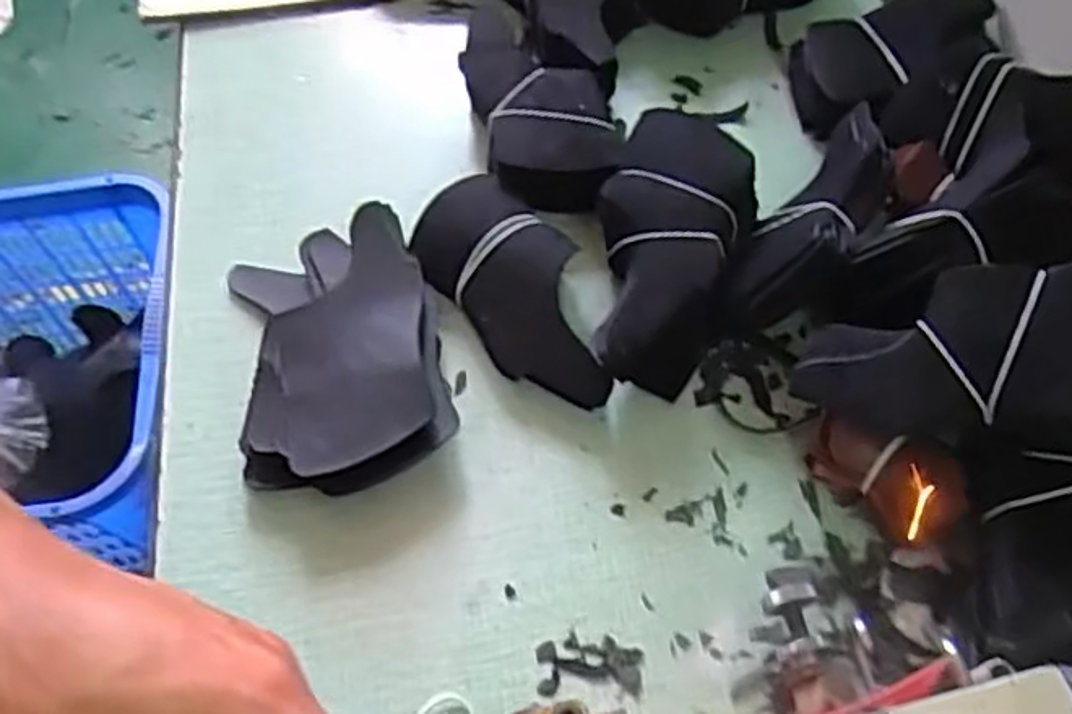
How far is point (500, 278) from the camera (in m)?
0.493
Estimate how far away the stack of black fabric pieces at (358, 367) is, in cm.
49.1
